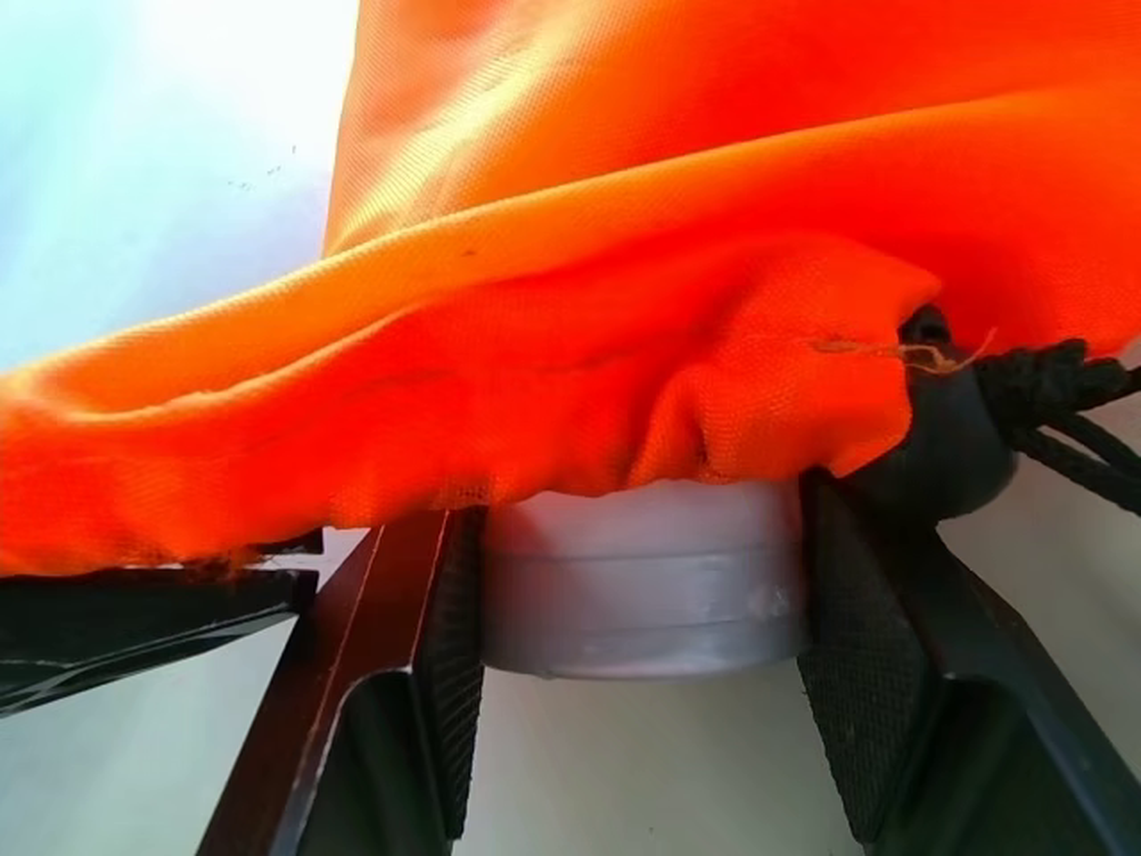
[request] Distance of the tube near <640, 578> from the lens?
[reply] It's roughly 7.1 centimetres from the lens.
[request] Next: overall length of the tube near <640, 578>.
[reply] About 3.5 centimetres.
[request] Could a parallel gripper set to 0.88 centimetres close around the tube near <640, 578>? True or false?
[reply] false
